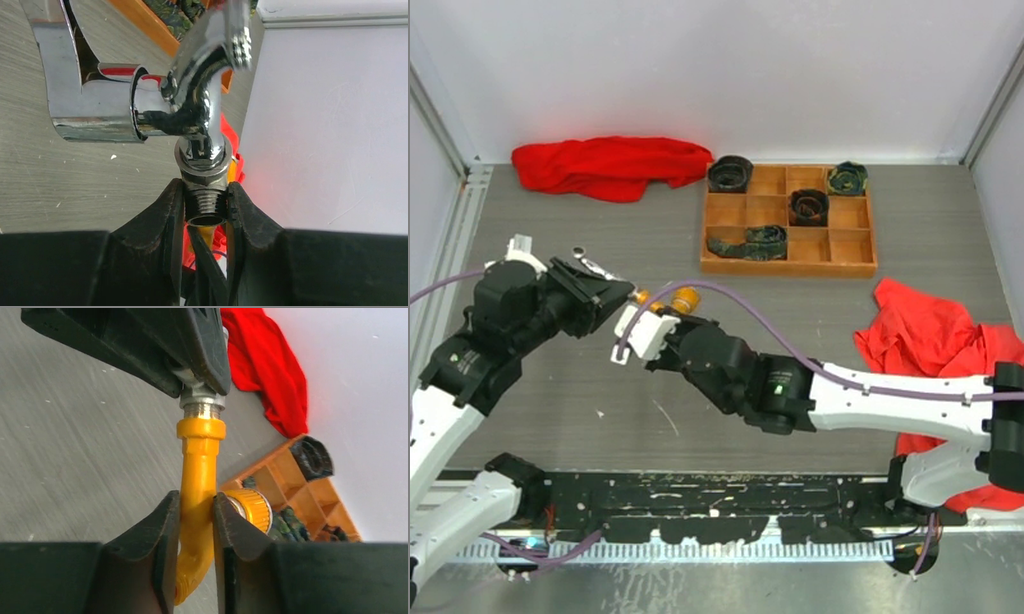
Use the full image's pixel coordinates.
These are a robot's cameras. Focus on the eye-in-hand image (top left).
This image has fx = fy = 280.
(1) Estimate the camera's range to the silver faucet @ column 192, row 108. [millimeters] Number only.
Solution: 102
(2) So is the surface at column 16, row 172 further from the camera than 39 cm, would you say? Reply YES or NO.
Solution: NO
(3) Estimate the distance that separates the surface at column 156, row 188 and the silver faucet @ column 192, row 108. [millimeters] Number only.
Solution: 458
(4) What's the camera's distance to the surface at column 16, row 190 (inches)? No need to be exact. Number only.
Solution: 12
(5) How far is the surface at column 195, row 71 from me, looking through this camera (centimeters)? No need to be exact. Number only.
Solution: 10
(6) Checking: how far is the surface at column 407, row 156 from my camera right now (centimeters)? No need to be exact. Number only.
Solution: 70
